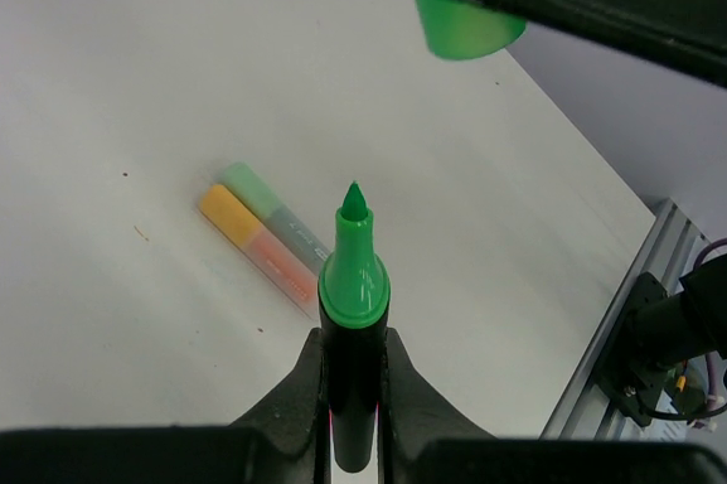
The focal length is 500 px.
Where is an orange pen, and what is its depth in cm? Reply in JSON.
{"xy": [241, 226], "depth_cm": 33.5}
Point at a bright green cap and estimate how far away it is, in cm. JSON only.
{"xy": [461, 30], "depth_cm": 7.3}
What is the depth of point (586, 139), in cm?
68.0
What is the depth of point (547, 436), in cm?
39.9
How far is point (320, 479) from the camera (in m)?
0.083
